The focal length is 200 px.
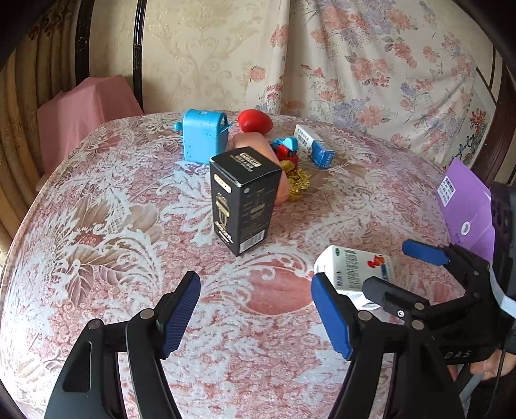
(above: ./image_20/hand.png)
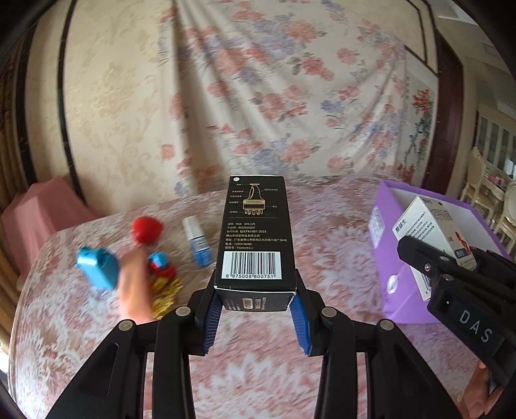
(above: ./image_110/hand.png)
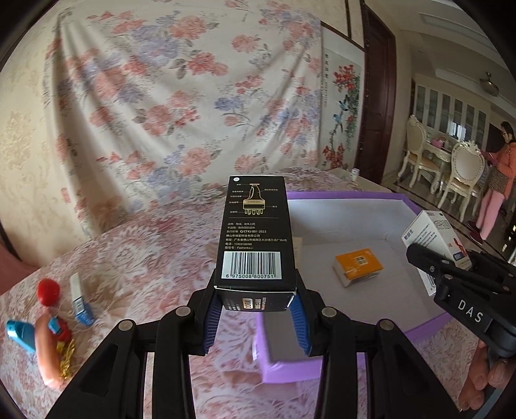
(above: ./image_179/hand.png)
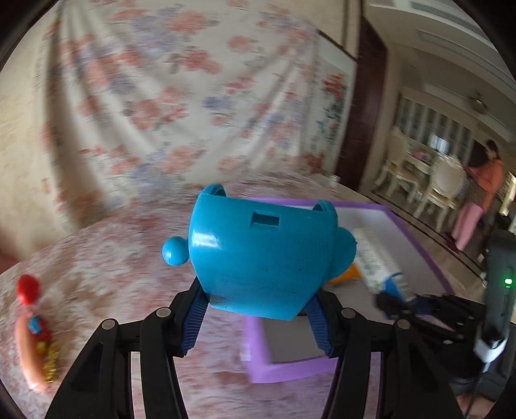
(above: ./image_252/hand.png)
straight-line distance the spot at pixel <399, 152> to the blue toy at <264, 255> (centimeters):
319.1
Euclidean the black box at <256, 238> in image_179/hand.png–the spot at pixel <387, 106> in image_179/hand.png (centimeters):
268.2
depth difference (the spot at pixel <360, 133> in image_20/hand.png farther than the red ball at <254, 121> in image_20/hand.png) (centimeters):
18.9
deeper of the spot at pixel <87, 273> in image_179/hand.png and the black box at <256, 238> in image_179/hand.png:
spot at pixel <87, 273> in image_179/hand.png
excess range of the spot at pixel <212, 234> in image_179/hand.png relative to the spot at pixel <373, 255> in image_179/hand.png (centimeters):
11.4
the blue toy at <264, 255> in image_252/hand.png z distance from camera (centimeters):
7.1
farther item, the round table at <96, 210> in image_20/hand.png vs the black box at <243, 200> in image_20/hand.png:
round table
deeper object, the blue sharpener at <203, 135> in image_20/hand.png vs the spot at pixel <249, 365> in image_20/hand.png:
blue sharpener at <203, 135> in image_20/hand.png
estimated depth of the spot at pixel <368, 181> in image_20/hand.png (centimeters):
30.8
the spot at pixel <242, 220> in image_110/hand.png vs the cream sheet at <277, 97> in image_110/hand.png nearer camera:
spot at pixel <242, 220> in image_110/hand.png
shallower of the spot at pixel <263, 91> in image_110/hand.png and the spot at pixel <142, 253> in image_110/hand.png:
spot at pixel <142, 253> in image_110/hand.png
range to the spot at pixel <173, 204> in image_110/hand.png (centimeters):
49.4
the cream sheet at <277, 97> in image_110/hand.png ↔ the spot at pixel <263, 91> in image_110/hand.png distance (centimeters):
6.1
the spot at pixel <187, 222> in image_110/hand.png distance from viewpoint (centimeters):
37.0
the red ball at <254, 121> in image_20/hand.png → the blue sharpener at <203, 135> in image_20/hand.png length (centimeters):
12.9
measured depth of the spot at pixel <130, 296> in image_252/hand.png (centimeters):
25.9
